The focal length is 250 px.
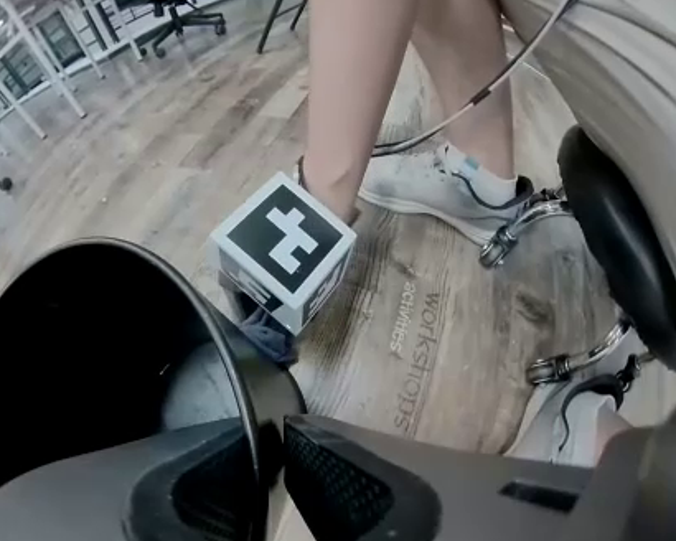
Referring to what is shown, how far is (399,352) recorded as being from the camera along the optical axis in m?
0.329

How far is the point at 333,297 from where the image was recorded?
1.177 ft

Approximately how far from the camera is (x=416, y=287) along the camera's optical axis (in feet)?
1.232

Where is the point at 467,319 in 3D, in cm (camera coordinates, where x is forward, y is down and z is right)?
(35.8, 6.7, 19.1)

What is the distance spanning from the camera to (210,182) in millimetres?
460

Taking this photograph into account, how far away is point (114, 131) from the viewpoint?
60.3 cm

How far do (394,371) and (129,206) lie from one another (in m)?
0.616

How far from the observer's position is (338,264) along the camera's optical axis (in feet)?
0.529

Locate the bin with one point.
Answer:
(210,314)

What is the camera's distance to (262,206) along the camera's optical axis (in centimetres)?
14.1

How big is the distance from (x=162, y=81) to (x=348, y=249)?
1264 mm

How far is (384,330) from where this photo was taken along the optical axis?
34.1 centimetres

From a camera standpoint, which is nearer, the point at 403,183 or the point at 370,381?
the point at 370,381

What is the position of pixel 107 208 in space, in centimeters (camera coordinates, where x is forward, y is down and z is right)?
(42.6, -16.5, -53.0)

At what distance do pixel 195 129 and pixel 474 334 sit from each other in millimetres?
771

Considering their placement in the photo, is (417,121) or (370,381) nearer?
(370,381)

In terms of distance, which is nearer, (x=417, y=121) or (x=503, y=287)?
(x=503, y=287)

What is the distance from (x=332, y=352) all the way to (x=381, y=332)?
0.240ft
